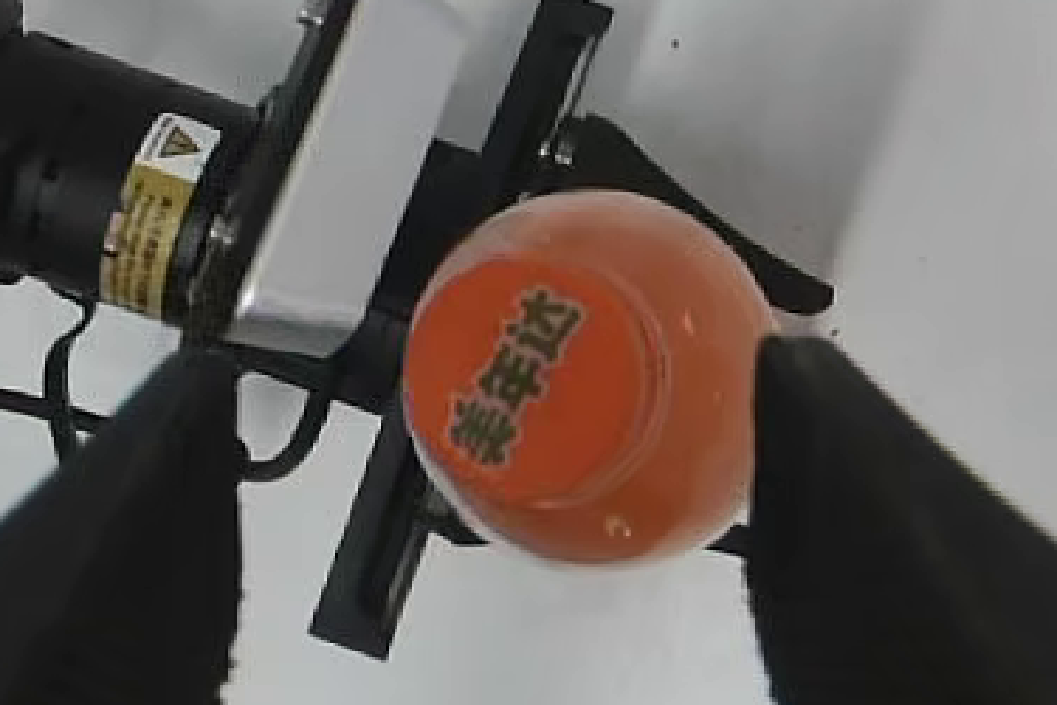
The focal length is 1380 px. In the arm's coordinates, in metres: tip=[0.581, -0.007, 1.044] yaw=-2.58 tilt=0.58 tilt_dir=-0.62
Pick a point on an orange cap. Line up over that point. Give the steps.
Orange cap: pixel (534, 351)
Spot straight below the gripper: (583, 421)
Offset right in the image ≈ -0.006 m
Offset up in the image ≈ 0.009 m
Image right, in the arm's axes = (cos(yaw), sin(yaw)) = (cos(-2.58), sin(-2.58)) = (-0.846, -0.533)
Image up, in the arm's axes = (-sin(yaw), cos(yaw)) = (0.533, -0.846)
Move = offset right * image right + offset up * image up = -0.006 * (-0.846, -0.533) + 0.009 * (0.533, -0.846) = (0.010, -0.004) m
Target = tip + move = (0.581, -0.007) + (0.010, -0.004) = (0.591, -0.011) m
Distance to move = sqrt(0.010^2 + (-0.004)^2) = 0.011 m
Lined up to begin with (within 0.02 m)? 0.011 < 0.02, so yes
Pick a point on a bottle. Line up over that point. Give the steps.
Bottle: pixel (590, 331)
Spot straight below the gripper: (583, 421)
Offset right in the image ≈ 0.001 m
Offset up in the image ≈ 0.011 m
Image right, in the arm's axes = (cos(yaw), sin(yaw)) = (cos(-2.58), sin(-2.58)) = (-0.846, -0.533)
Image up, in the arm's axes = (-sin(yaw), cos(yaw)) = (0.533, -0.846)
Move = offset right * image right + offset up * image up = 0.001 * (-0.846, -0.533) + 0.011 * (0.533, -0.846) = (0.005, -0.010) m
Target = tip + move = (0.581, -0.007) + (0.005, -0.010) = (0.586, -0.017) m
Distance to move = sqrt(0.005^2 + (-0.010)^2) = 0.011 m
Lined up to begin with (within 0.02 m)? 0.011 < 0.02, so yes
